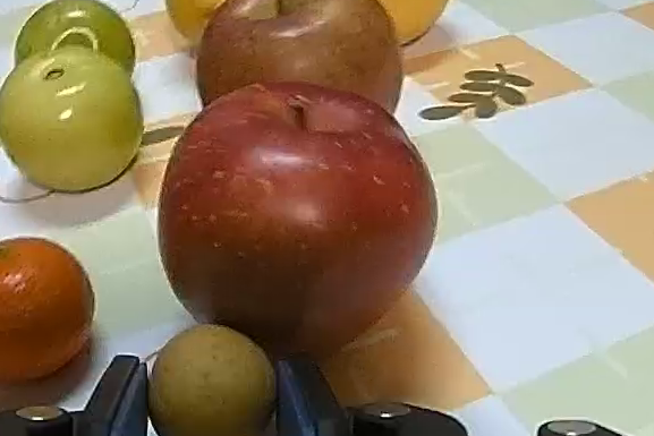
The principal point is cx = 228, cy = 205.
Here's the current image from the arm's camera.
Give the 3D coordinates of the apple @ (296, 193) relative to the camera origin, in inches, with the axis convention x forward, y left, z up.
(5.8, -0.6, -0.2)
